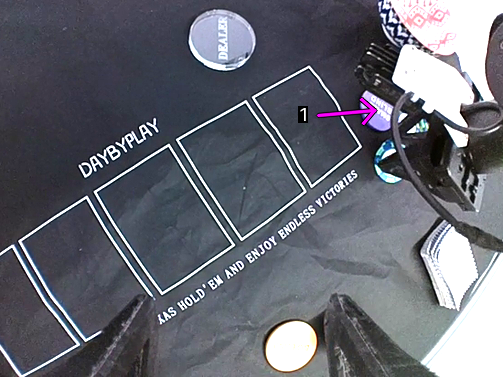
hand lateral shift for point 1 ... right by 135 mm
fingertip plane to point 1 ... 227 mm
